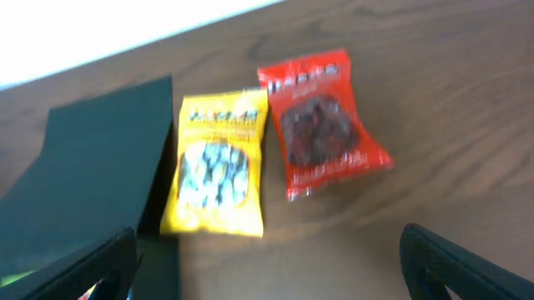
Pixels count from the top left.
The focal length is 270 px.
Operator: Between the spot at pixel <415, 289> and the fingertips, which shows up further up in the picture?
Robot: The fingertips.
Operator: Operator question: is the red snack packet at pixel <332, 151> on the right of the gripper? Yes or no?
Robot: Yes.
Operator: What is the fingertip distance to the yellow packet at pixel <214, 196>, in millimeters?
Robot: About 202mm.
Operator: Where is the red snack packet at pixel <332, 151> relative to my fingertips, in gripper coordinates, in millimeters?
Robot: 69mm right / 47mm down / 181mm forward.
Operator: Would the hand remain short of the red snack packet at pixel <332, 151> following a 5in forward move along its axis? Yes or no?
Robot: Yes.
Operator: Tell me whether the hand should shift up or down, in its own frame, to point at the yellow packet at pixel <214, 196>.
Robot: Down.
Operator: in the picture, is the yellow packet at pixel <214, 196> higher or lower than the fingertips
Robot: Higher.
